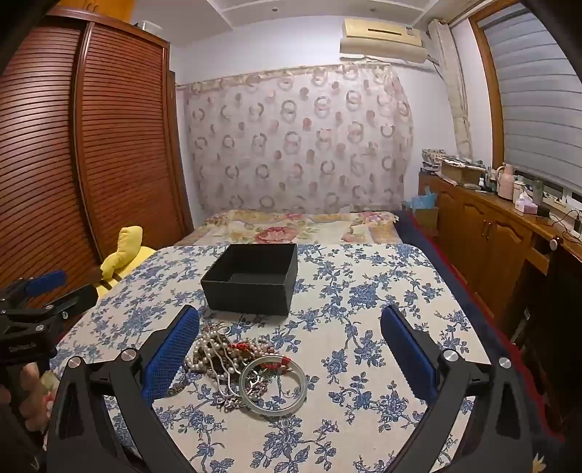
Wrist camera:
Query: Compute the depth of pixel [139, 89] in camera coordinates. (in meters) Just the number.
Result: 0.8
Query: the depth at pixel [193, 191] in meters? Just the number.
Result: 2.3
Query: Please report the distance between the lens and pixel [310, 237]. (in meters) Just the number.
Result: 1.3
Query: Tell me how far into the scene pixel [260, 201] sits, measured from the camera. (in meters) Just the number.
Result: 2.3
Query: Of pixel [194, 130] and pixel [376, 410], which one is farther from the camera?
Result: pixel [194, 130]
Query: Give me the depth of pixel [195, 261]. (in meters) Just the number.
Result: 0.5
